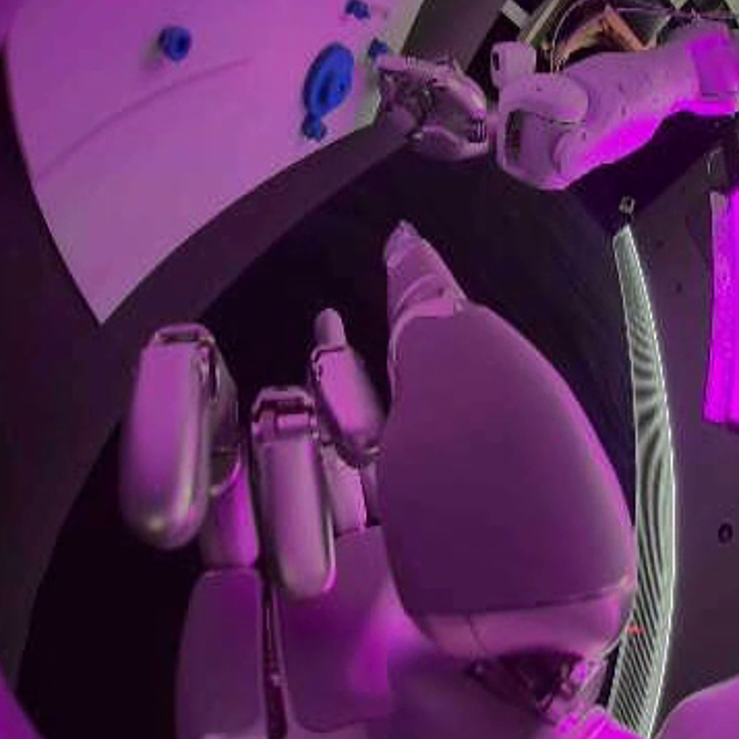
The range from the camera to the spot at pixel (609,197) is 1784mm.
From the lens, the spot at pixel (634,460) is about 1047mm away.
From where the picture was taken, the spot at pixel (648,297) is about 1363mm away.
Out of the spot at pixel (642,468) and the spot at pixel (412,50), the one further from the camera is the spot at pixel (642,468).
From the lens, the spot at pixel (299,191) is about 332mm away.
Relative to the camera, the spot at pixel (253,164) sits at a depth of 218mm.
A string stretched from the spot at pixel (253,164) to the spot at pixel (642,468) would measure 1772mm.
